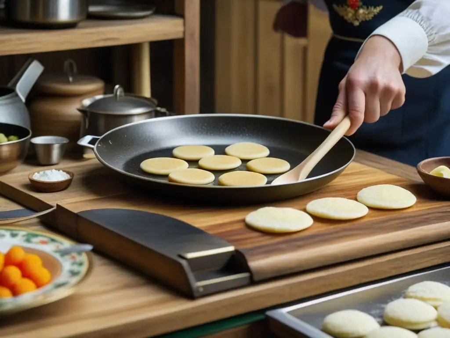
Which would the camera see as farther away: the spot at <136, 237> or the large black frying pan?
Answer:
the large black frying pan
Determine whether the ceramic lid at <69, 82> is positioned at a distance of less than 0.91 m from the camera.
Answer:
no
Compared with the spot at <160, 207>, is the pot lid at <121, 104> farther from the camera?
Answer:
yes
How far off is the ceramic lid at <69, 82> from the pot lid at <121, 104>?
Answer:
about 0.13 m
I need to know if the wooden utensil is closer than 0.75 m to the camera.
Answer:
no
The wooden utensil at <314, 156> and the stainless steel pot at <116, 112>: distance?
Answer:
about 0.42 m
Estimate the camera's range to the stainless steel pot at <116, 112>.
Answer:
about 2.09 m
